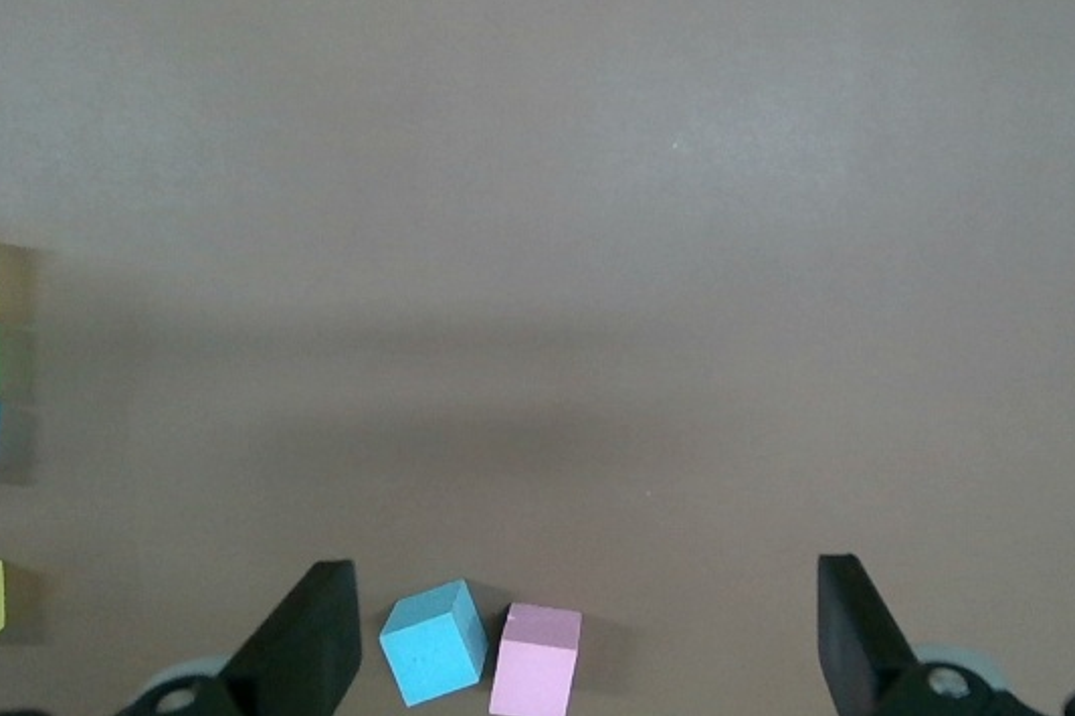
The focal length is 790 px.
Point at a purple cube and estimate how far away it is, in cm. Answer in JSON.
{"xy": [540, 638], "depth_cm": 60.4}
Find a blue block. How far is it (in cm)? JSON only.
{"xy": [431, 638], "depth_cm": 59.0}
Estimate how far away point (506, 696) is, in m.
0.597
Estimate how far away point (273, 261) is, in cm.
61.8
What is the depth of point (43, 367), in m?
0.623
